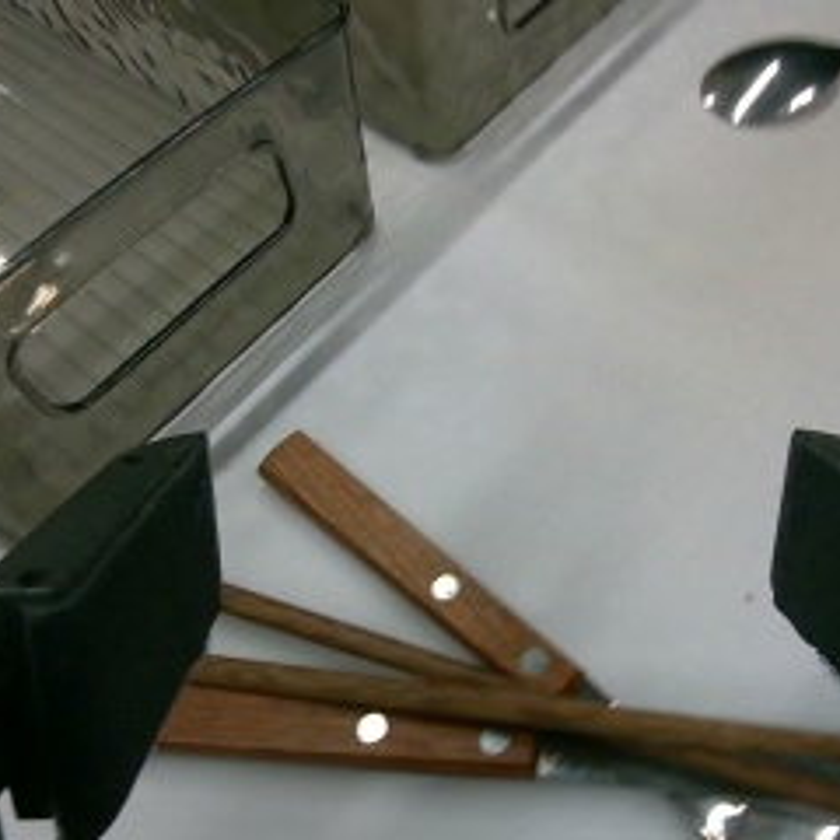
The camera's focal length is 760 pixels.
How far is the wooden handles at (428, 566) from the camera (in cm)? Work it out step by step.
True size: about 1.5 cm
Endpoints: (403, 597), (444, 549)
Size in the image = sqrt((444 - 403)^2 + (597 - 549)^2) = 63 px
Depth = focal length * true size / size in the image = 760 * 1.5 / 63 = 18.1 cm
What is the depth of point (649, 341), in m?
0.23
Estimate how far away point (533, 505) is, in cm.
20.3
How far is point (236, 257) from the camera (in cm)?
24.8
